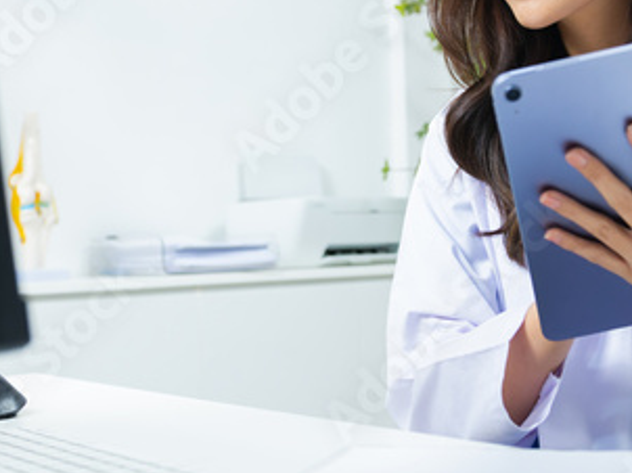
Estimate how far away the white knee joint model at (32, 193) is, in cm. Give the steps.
Opposite edges: (33, 114), (26, 272)
Real span ≈ 35.4 cm
Apparent span = sqrt((33 - 26)^2 + (272 - 114)^2) = 158 px
Focal length ≈ 1020 px
Depth = focal length * real span / apparent span = 1020 * 35.4 / 158 = 228.5 cm
